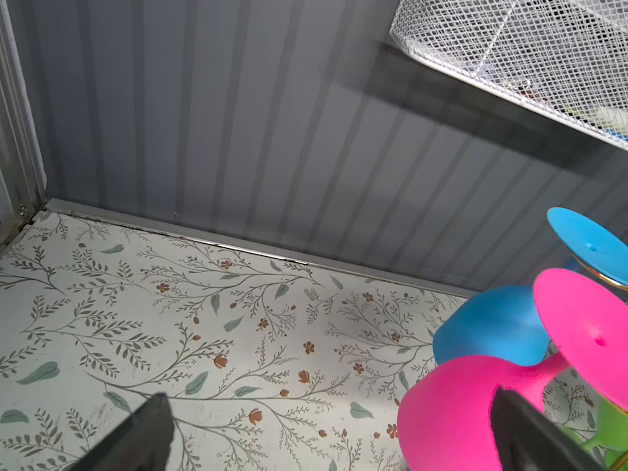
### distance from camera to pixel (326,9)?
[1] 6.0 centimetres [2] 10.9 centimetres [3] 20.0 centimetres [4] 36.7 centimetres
[4]

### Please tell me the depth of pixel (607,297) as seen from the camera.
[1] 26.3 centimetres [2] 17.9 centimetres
[2]

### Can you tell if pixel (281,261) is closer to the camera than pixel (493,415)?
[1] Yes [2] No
[2]

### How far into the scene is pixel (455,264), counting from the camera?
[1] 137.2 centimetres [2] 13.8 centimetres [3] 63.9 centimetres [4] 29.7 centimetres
[3]

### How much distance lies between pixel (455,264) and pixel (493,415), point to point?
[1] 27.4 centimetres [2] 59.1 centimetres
[2]

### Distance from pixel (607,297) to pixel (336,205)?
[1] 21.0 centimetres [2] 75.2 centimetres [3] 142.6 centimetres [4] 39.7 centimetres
[4]

